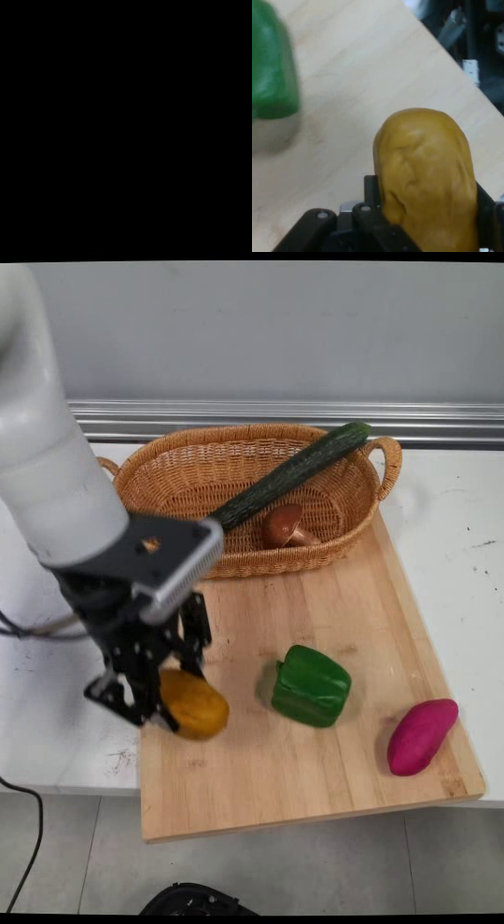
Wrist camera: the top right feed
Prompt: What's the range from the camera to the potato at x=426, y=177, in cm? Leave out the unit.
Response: 15.4

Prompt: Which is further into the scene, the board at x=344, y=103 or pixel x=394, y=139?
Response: board at x=344, y=103

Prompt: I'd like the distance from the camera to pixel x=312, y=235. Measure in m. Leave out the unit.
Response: 0.118

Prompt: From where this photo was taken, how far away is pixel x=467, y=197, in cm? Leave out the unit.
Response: 15.3

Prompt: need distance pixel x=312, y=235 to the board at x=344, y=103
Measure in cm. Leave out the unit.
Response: 17.8

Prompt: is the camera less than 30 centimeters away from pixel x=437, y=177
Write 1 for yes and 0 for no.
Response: 1

